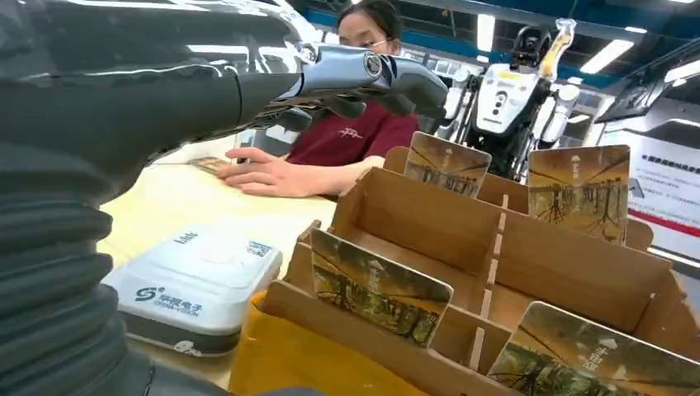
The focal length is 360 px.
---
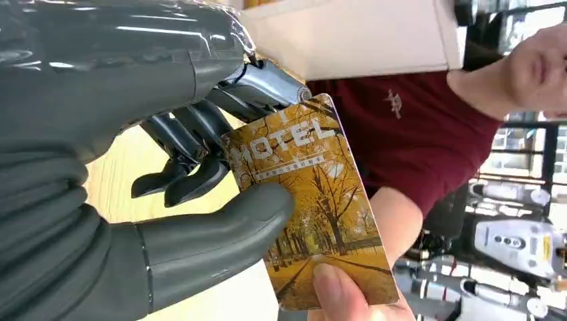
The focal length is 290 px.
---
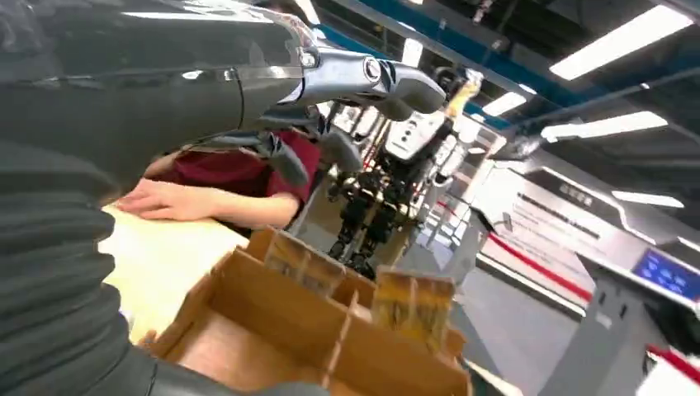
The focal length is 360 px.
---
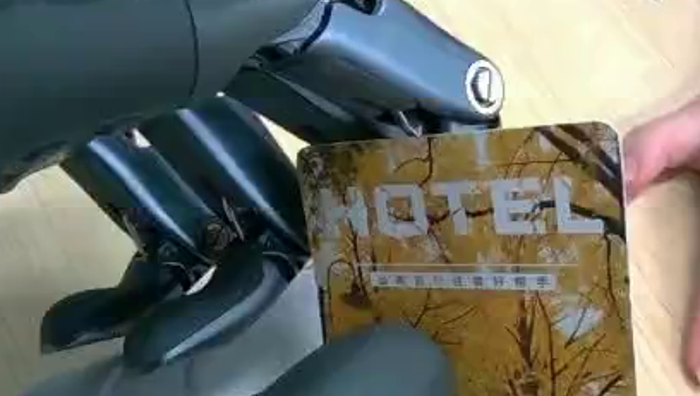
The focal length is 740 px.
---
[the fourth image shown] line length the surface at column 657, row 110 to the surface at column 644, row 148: 1.2 inches
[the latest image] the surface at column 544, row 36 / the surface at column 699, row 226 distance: 3.8 inches
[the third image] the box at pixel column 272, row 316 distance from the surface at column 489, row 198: 174.0 inches
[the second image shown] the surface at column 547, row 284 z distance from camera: 53.5 inches
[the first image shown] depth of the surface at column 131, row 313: 6.9 inches
